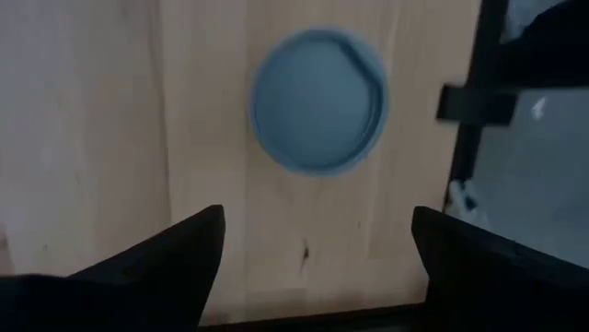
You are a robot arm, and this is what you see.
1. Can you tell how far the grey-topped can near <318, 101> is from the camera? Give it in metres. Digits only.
0.126
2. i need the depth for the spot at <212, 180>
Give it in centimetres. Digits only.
18.1
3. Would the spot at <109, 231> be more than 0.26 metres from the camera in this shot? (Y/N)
N.
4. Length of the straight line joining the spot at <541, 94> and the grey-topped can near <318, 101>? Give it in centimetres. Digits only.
19.5
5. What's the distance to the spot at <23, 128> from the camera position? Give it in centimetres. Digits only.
15.2
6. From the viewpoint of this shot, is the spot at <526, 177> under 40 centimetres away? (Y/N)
Y.
